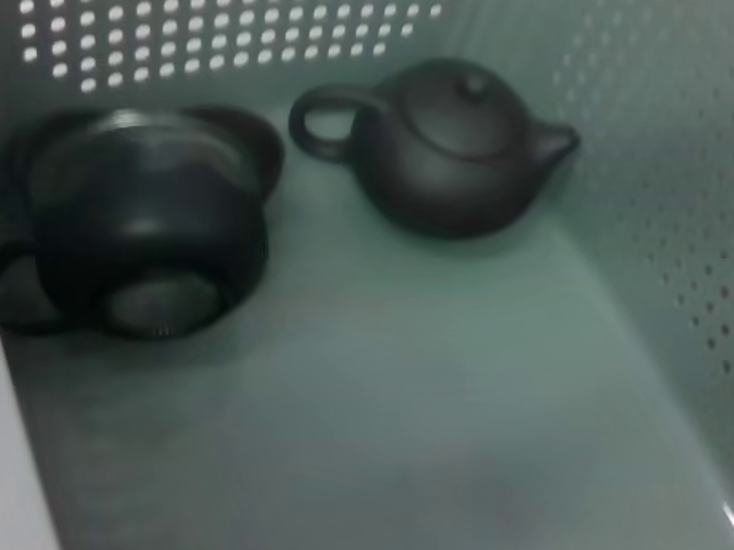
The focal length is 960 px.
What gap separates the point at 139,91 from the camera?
0.372 metres

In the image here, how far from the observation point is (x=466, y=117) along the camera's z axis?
0.373 m

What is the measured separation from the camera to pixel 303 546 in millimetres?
318

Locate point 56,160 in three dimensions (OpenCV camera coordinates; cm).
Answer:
(-10.1, -3.7, 31.8)

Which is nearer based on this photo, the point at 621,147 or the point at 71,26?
the point at 71,26

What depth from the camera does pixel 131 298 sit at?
32.0 cm

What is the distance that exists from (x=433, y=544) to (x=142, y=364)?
11.7cm

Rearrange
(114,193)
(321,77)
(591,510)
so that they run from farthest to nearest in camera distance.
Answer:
1. (321,77)
2. (591,510)
3. (114,193)

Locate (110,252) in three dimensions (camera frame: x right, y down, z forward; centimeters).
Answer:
(-8.1, -0.7, 30.9)

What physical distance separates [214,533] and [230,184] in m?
0.113

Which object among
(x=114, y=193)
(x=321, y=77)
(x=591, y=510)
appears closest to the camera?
(x=114, y=193)

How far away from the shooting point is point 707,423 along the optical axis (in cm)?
36.7

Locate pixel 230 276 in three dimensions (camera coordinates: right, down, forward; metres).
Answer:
(-0.046, 0.000, 0.329)

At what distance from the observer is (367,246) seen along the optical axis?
15.28 inches

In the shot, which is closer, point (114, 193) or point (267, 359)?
point (114, 193)

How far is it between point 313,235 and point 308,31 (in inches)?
3.20

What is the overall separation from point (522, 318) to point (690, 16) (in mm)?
131

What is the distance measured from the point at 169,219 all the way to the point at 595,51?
17.9 cm

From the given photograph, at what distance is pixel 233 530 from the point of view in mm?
316

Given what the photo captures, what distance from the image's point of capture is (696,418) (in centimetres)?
37.2

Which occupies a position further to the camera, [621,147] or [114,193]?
[621,147]

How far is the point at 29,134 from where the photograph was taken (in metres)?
0.345

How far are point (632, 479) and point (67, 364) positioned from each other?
205 mm
